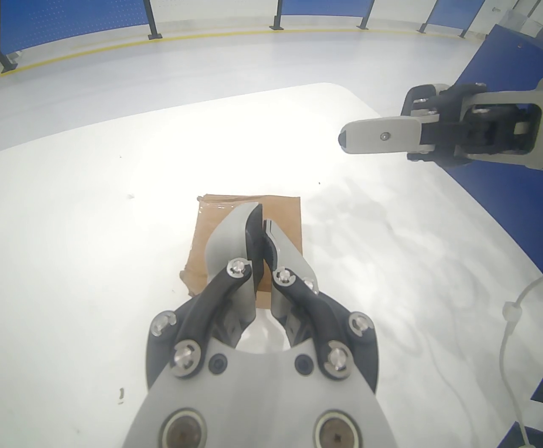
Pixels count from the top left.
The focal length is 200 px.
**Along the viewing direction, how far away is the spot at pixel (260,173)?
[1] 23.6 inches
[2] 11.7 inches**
2

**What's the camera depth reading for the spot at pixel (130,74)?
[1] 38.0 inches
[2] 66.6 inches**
2

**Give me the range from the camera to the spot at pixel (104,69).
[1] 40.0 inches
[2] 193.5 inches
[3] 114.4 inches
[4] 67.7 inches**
4

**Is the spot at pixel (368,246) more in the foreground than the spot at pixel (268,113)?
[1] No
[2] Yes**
2

